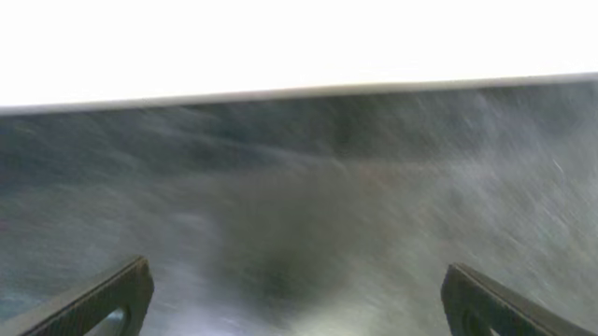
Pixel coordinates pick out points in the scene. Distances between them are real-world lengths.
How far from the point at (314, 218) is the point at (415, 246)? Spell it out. Three inches
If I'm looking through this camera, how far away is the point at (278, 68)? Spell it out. Seven inches
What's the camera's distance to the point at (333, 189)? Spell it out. Nine inches
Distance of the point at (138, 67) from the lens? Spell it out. Seven inches
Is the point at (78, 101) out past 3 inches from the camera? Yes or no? Yes
